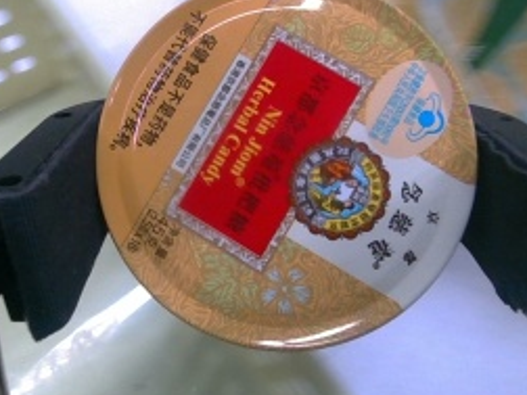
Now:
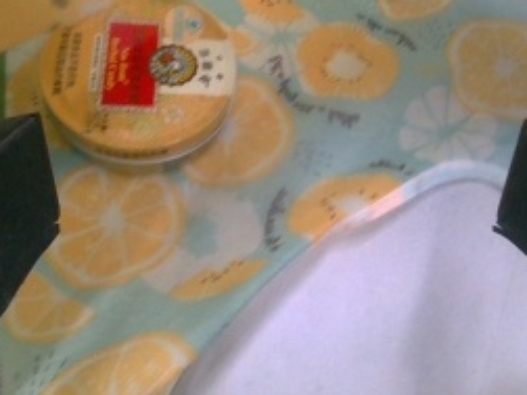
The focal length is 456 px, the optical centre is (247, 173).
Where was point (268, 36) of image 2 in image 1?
out of view
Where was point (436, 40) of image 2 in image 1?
out of view
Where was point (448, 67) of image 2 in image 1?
out of view
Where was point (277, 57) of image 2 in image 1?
out of view
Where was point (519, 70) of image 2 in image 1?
out of view
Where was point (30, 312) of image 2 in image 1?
hidden
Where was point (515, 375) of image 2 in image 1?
out of view
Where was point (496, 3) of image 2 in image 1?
out of view
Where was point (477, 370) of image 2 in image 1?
out of view
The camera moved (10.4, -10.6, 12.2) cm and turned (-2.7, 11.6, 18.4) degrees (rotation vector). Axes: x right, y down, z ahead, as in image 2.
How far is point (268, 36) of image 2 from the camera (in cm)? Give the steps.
Match in image 1: out of view, so can't triangulate
Depth ≈ 20.1 cm
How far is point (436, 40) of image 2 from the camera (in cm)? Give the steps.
Match in image 1: out of view, so can't triangulate
Depth ≈ 20.0 cm
